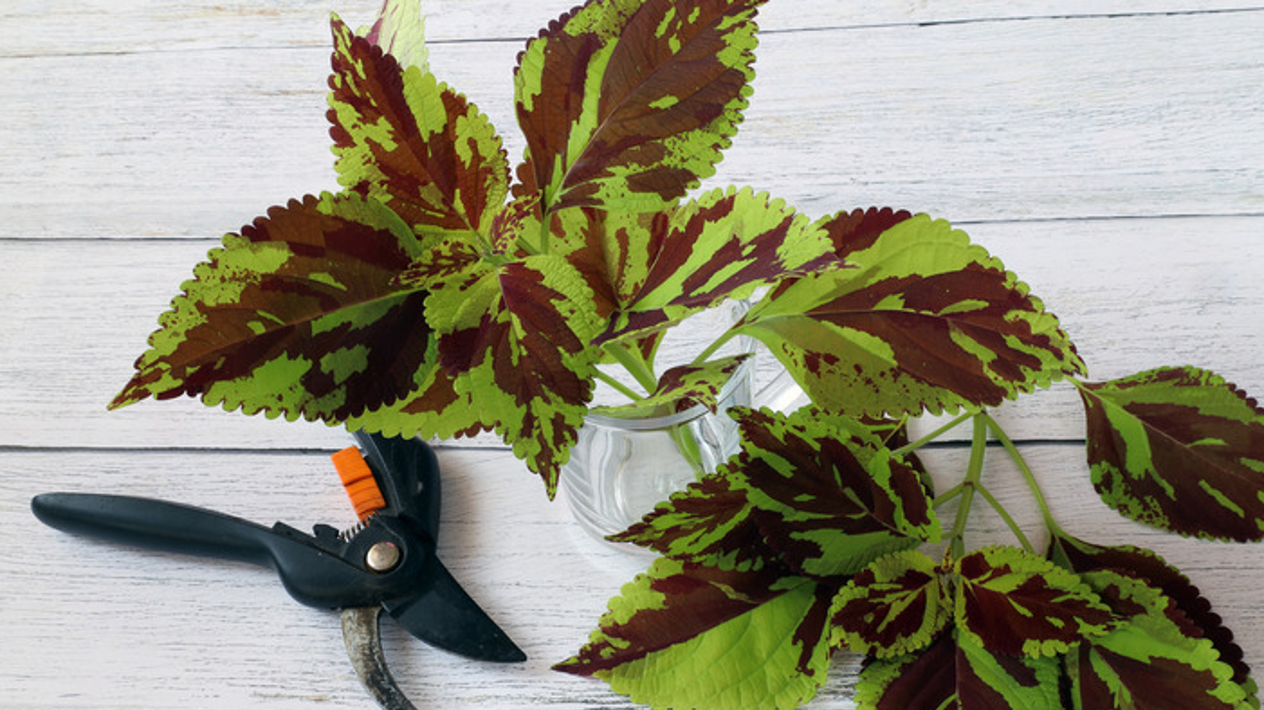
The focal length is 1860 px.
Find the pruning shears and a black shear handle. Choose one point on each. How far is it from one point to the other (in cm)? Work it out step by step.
Pruning shears: pixel (329, 555), depth ~ 69.0 cm
Black shear handle: pixel (213, 541), depth ~ 70.0 cm
Gap across the image ~ 4.5 cm
Depth gap = 70.0 - 69.0 = 1.0 cm
Straight-line distance = sqrt(gap across the image**2 + depth gap**2) = sqrt(4.5**2 + 1.0**2) = 4.6 cm
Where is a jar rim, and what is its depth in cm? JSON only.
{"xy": [675, 417], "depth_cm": 59.3}
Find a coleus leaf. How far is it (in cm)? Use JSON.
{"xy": [911, 321], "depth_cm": 54.9}
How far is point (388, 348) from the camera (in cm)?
51.9
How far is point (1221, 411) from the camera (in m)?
0.657
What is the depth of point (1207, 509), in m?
0.654
